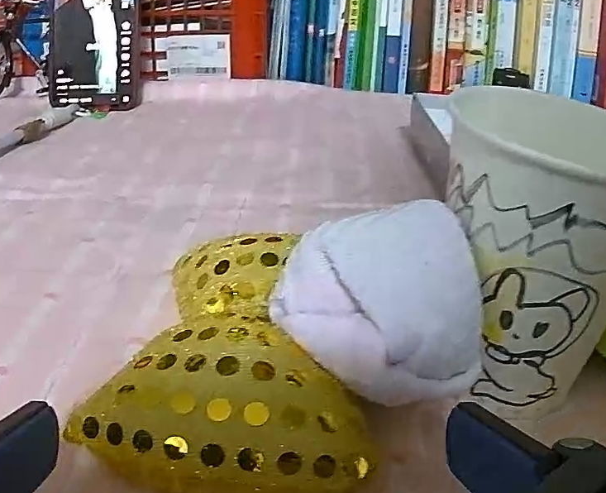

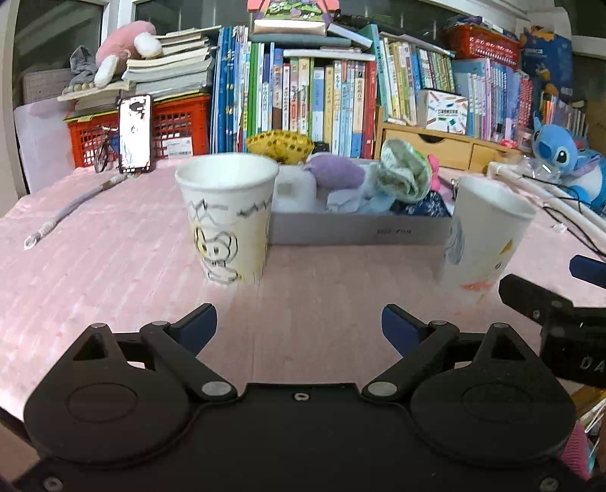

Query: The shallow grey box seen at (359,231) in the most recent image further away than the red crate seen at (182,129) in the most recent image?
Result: No
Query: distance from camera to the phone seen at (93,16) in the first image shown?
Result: 466 mm
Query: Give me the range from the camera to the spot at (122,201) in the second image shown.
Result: 356 mm
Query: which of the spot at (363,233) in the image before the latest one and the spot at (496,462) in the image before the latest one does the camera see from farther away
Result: The spot at (363,233) in the image before the latest one
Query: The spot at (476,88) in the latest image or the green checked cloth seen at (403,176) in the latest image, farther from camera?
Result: The spot at (476,88) in the latest image
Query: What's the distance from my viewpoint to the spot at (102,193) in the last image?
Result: 387 mm
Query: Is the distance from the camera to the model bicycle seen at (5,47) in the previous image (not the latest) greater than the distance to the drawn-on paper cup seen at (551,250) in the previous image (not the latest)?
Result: Yes
